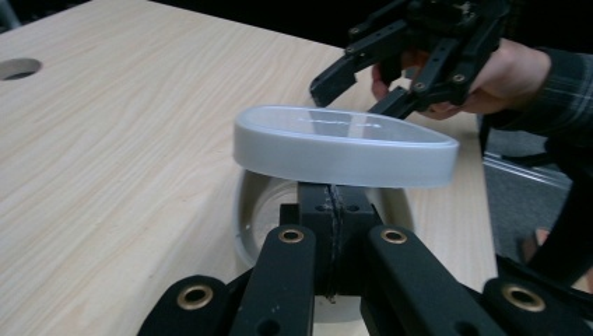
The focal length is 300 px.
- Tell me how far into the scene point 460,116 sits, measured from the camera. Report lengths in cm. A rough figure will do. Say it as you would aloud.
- thirty-six centimetres
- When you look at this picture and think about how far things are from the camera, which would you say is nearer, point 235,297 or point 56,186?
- point 235,297
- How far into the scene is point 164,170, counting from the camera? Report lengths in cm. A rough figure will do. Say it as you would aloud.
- twenty-six centimetres
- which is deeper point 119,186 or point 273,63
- point 273,63
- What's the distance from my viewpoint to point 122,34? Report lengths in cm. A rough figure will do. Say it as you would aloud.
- forty-two centimetres
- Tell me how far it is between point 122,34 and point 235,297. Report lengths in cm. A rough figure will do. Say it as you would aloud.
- forty-eight centimetres
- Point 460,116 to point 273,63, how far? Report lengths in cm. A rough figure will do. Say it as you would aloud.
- twenty-four centimetres
